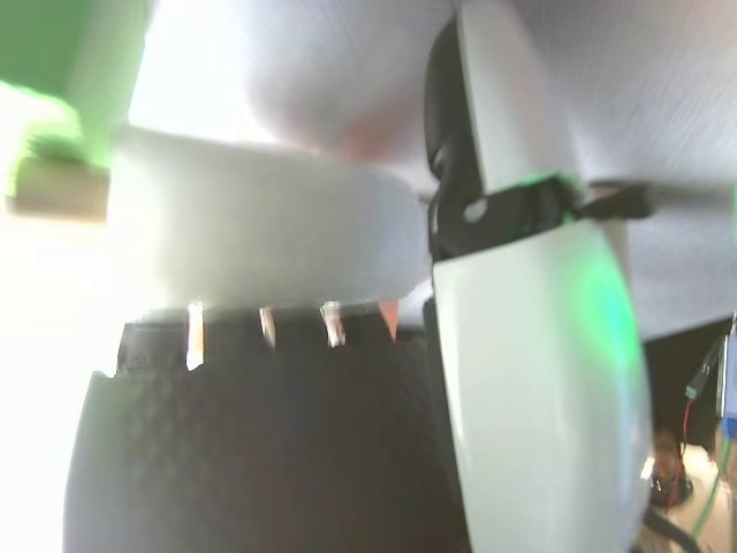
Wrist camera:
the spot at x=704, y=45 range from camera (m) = 0.094
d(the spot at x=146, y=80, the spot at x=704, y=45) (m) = 0.177
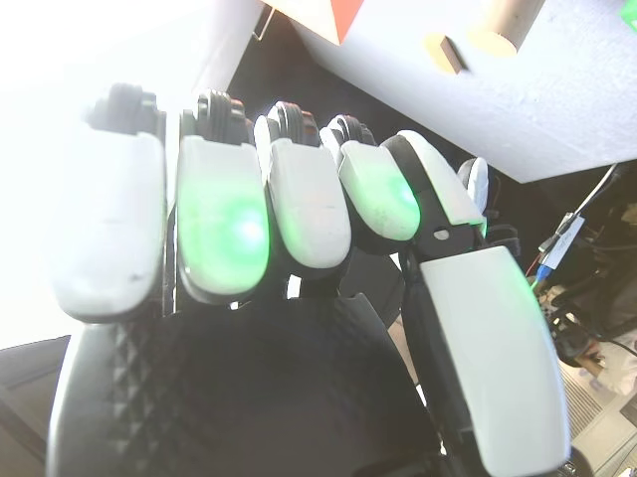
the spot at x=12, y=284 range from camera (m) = 0.375
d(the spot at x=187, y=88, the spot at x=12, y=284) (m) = 0.368
